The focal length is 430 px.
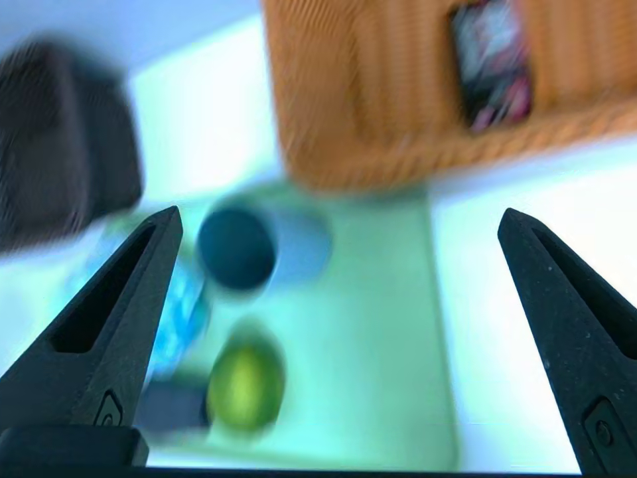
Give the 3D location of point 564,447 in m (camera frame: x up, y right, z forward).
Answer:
(-0.147, 0.174, 0.308)

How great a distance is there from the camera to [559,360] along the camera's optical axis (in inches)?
3.61

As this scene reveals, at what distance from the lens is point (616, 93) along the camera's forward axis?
0.287 meters

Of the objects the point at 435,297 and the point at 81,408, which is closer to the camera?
the point at 81,408

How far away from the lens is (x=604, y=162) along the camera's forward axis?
301 mm

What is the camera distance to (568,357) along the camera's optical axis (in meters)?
0.088

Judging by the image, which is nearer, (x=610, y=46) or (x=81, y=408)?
(x=81, y=408)

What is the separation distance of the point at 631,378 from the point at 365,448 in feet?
1.110

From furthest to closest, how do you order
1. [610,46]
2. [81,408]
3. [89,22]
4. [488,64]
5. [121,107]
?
[121,107] → [89,22] → [610,46] → [488,64] → [81,408]

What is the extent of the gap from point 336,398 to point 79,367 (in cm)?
34.1

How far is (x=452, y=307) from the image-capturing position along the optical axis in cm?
34.2

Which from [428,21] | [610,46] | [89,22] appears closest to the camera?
[610,46]

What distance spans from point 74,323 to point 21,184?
614 mm

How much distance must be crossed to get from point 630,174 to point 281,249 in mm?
239

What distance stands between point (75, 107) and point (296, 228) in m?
0.247

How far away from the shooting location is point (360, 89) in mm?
358

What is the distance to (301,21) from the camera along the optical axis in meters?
0.318

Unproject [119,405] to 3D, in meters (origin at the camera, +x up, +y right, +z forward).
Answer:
(-0.031, -0.037, 0.078)

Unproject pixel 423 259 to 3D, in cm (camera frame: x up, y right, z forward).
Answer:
(-1.6, 8.4, 35.0)

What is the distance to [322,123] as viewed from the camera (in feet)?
1.063

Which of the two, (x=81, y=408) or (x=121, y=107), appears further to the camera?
(x=121, y=107)

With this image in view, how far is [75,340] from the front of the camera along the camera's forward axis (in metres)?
0.078

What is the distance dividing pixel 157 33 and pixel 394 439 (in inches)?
17.46
